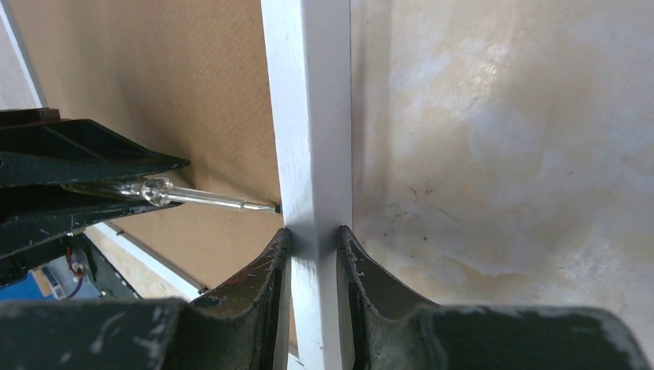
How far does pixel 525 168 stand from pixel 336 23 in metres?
0.078

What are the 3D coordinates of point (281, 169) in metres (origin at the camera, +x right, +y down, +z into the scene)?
(-0.018, -0.006, 0.136)

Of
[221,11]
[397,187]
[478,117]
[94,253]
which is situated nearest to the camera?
[478,117]

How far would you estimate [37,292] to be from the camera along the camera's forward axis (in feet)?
2.642

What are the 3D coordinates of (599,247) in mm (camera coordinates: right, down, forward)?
(79, 18, 98)

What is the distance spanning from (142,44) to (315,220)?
0.574 feet

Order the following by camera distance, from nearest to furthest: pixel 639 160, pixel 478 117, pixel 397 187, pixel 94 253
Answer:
pixel 639 160 < pixel 478 117 < pixel 397 187 < pixel 94 253

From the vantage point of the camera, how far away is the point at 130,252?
370 mm

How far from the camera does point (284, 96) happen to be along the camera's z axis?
0.407ft

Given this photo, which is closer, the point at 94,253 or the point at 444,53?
the point at 444,53

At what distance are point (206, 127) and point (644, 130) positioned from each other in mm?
192

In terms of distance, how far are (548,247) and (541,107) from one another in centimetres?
4.4

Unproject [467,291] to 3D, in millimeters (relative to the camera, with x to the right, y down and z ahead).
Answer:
(54, 41, 131)

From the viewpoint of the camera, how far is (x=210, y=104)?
7.56 inches

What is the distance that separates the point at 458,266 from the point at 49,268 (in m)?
0.970

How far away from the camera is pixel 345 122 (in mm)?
133

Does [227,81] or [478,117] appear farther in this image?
[227,81]

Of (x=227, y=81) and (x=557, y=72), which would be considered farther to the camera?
(x=227, y=81)

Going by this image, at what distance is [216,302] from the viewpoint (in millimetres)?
72

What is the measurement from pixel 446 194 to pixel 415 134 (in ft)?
0.079

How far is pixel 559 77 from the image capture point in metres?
0.090

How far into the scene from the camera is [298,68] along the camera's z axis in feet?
0.383

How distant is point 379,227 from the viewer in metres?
0.147
